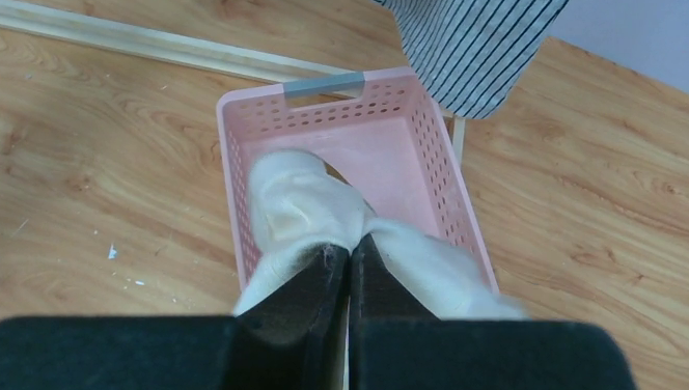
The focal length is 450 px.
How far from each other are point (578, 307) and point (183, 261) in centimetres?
41.0

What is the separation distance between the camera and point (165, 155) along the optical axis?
1.603 feet

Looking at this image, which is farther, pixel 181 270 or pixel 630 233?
pixel 630 233

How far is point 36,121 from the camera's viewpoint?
1.616ft

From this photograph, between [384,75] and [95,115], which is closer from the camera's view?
[384,75]

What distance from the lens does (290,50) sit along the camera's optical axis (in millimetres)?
543

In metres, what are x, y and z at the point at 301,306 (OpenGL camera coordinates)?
(-0.008, -0.021, -0.085)

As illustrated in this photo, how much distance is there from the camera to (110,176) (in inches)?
18.78

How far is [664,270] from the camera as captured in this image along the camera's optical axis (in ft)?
1.566

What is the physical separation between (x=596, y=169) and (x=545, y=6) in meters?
0.379

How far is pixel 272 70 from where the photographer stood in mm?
502

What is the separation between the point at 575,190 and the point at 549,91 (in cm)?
13.3

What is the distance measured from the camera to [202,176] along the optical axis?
19.00 inches

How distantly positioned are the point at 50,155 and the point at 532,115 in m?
0.545

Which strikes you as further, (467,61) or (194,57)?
(194,57)

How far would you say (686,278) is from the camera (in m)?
0.476

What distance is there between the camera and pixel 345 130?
0.508m

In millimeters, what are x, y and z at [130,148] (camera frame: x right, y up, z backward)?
(-228, 50, -489)

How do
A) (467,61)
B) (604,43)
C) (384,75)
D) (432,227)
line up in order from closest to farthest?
(467,61)
(384,75)
(432,227)
(604,43)

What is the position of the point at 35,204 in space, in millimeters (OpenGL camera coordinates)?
(-309, -10, -463)

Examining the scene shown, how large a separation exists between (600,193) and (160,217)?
1.605ft

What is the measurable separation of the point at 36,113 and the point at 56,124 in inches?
1.03

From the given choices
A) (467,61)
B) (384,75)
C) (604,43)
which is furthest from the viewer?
(604,43)
